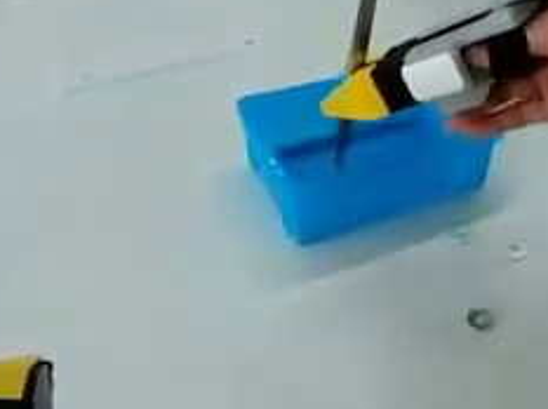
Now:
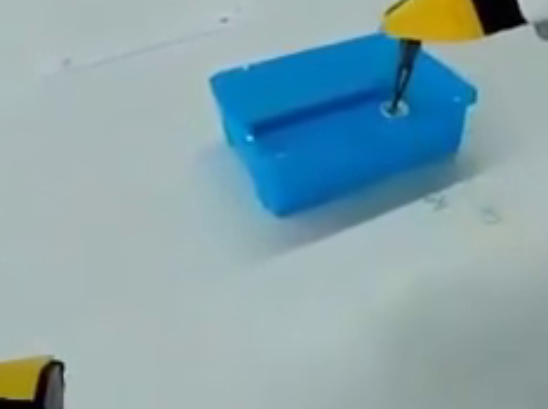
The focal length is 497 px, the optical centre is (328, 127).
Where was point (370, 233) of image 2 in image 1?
[391, 266]
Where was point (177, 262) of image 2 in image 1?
[194, 285]
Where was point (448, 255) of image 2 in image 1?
[468, 290]
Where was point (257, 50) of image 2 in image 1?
[280, 75]
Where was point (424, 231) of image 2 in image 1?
[445, 265]
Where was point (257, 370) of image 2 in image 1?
[273, 399]
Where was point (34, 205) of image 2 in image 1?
[48, 219]
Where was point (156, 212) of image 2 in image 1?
[174, 234]
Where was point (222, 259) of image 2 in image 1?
[240, 285]
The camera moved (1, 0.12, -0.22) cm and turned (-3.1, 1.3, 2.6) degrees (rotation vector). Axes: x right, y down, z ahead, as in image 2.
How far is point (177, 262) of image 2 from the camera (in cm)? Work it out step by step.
In image 1: (194, 285)
Lens distortion: too large to triangulate
Depth ~ 29.7 cm
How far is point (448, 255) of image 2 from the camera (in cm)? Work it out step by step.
In image 1: (468, 290)
Lens distortion: too large to triangulate
Depth ~ 29.6 cm
